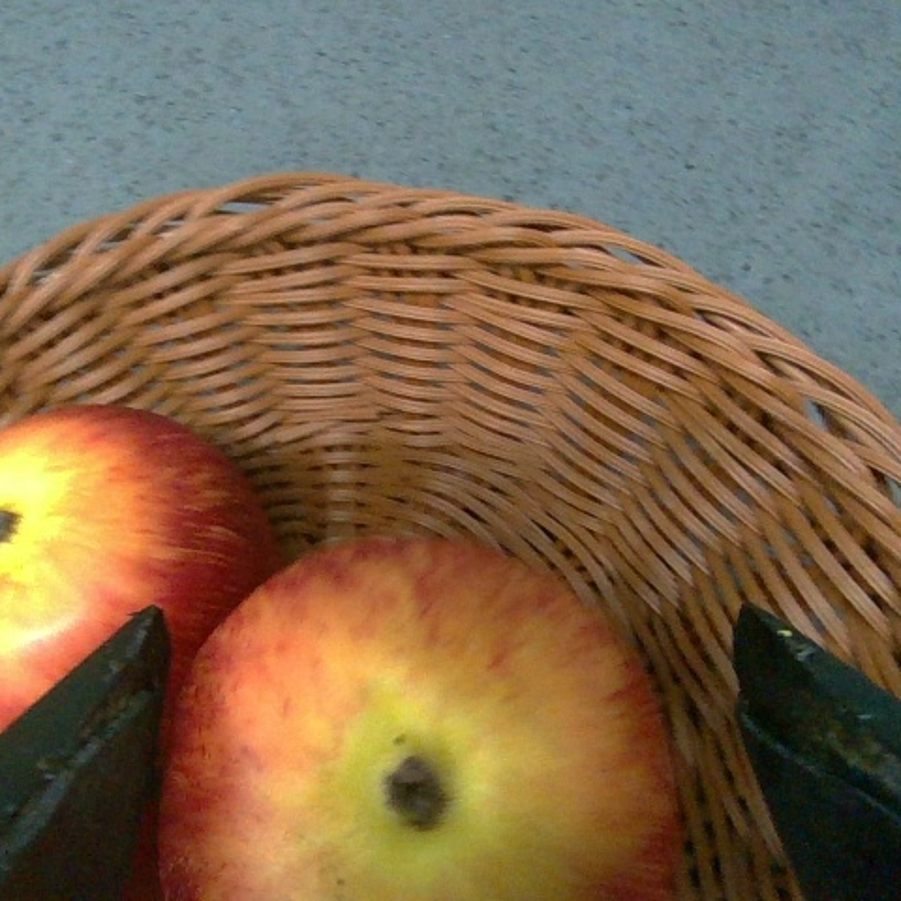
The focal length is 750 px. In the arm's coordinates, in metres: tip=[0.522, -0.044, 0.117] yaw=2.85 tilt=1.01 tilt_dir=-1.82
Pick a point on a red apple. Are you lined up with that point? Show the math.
Red apple: at (412, 721)
Where the gripper would land, going straight down: (436, 619)
Error right in the picture ≈ -0.004 m
Error up in the picture ≈ -0.016 m
Picture right, in the arm's axes = (cos(yaw), sin(yaw)) = (cos(2.85), sin(2.85)) = (-0.958, 0.287)
Picture up, in the arm's axes = (-sin(yaw), cos(yaw)) = (-0.287, -0.958)
Move = error right * picture right + error up * picture up = -0.004 * (-0.958, 0.287) + (-0.016) * (-0.287, -0.958) = (0.008, 0.014) m
New position = tip + move = (0.522, -0.044) + (0.008, 0.014) = (0.530, -0.030) m
Distance to move = sqrt(0.008^2 + 0.014^2) = 0.016 m
Lined up (within 0.02 m)? 0.016 < 0.02, so yes
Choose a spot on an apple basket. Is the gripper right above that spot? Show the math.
Apple basket: at (415, 361)
Where the gripper would land, going straight down: (436, 619)
Error right in the picture ≈ 0.000 m
Error up in the picture ≈ 0.078 m
Picture right, in the arm's axes = (cos(yaw), sin(yaw)) = (cos(2.85), sin(2.85)) = (-0.958, 0.287)
Picture up, in the arm's axes = (-sin(yaw), cos(yaw)) = (-0.287, -0.958)
Move = error right * picture right + error up * picture up = 0.000 * (-0.958, 0.287) + 0.078 * (-0.287, -0.958) = (-0.022, -0.075) m
New position = tip + move = (0.522, -0.044) + (-0.022, -0.075) = (0.500, -0.119) m
Distance to move = sqrt((-0.022)^2 + (-0.075)^2) = 0.078 m
Lined up (within 0.02 m)? 0.078 >= 0.02, so no
